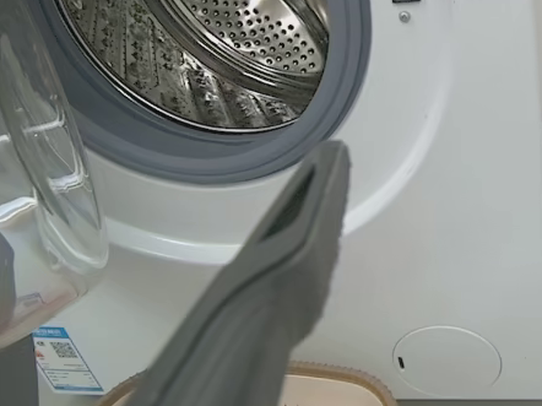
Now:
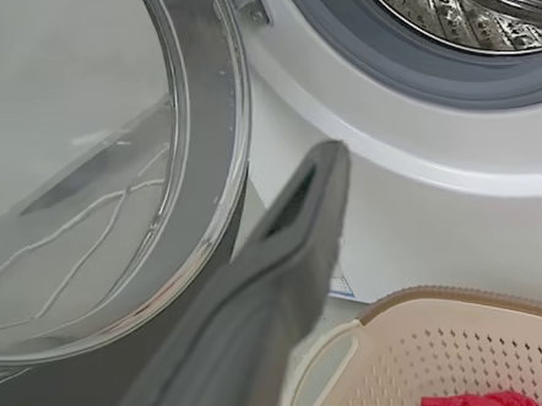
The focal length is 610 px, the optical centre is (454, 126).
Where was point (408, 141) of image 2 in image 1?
[149, 218]
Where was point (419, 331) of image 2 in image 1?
out of view
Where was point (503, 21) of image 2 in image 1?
[260, 100]
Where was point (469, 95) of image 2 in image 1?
[204, 169]
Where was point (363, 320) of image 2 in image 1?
out of view
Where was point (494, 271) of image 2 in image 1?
hidden
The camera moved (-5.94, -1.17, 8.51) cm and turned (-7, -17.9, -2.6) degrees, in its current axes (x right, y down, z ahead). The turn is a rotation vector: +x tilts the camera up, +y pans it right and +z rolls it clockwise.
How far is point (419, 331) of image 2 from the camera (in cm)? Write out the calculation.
In image 1: out of view, so can't triangulate
Depth ≈ 60.7 cm
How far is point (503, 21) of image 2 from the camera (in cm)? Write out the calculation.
In image 1: (260, 100)
Lens distortion: small
Without the rotation = (260, 100) rotated by (7, 17.9, 2.6) degrees = (459, 23)
Parallax in x = 459 - 503 = -44 px
Pixels from centre = 459 - 454 = 5 px
Depth = (focal length × move right - pixels from centre × move ahead) / parallax = (610 × (-5.94) - 5 × 8.51) / (-44) = (-3623.4 - 42.55) / (-44) = -3665.95 / (-44) = 83.3 cm
